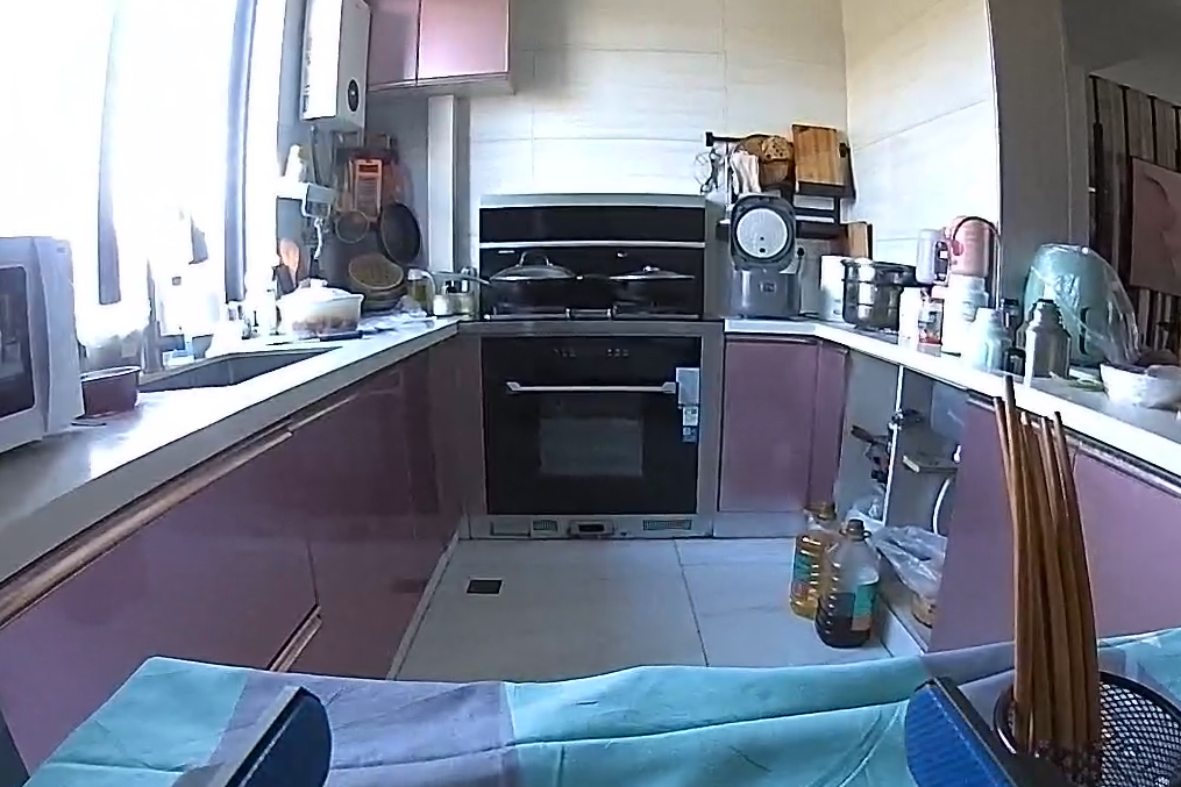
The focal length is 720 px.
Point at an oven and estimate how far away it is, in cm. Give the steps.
Position in the image: (598, 414)
Endpoints: (483, 427), (717, 433)
Size in the image = √((717 − 483)² + (433 − 427)²) = 234 px
Physical size ≈ 80.0 cm
Distance from the camera = focal length × physical size / size in the image = 720 × 80.0 / 234 = 246.2 cm
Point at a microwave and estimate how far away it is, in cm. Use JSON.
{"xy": [23, 372], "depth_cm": 59.8}
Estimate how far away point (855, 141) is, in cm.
258.8
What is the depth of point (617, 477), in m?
2.50
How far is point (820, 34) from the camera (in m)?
2.51
